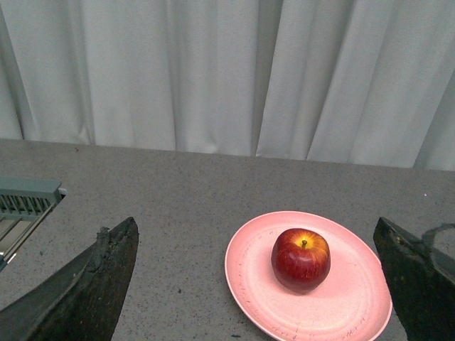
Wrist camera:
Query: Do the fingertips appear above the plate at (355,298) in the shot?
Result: Yes.
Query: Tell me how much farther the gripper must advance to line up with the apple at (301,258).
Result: About 17.4 cm.
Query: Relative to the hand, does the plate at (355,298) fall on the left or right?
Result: My answer: right.
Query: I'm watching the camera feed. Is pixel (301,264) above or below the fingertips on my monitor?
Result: Pixel (301,264) appears below the fingertips in the 2D image.
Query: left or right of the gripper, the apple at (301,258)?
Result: Right, judging by the image.
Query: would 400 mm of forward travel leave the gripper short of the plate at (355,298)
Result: No.
